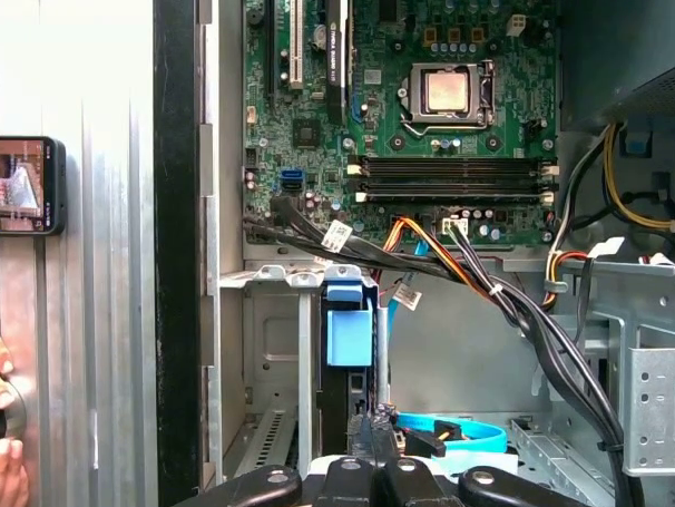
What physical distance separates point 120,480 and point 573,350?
1.204ft

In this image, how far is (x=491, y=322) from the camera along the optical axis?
0.363 meters

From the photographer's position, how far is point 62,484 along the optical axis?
367 mm

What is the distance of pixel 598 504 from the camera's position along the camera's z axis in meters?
0.243

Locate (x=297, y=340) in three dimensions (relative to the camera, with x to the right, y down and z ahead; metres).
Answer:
(-0.032, 0.071, 0.360)

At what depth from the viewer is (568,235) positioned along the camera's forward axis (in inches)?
13.93

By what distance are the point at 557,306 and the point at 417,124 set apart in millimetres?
179

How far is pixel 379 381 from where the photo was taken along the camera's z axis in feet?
0.712

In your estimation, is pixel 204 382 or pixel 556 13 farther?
pixel 556 13

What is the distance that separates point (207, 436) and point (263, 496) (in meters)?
0.113

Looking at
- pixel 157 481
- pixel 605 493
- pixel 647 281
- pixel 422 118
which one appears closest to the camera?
pixel 157 481

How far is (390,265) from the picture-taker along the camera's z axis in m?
0.292

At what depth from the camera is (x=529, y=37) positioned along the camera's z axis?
34.2cm

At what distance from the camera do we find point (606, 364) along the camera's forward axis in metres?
0.348

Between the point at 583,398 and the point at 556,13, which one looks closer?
the point at 583,398

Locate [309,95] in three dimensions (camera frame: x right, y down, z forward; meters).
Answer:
(-0.022, -0.123, 0.345)

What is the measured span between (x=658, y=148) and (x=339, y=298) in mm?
319

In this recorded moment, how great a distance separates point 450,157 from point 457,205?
3.8cm

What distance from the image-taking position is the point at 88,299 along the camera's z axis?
14.32 inches

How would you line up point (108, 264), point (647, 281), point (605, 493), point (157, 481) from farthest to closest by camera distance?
1. point (108, 264)
2. point (605, 493)
3. point (647, 281)
4. point (157, 481)

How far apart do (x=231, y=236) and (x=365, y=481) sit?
0.763 ft

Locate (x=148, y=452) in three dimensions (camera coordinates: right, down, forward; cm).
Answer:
(-15.9, 16.7, 36.6)

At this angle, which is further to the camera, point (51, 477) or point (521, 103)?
point (51, 477)
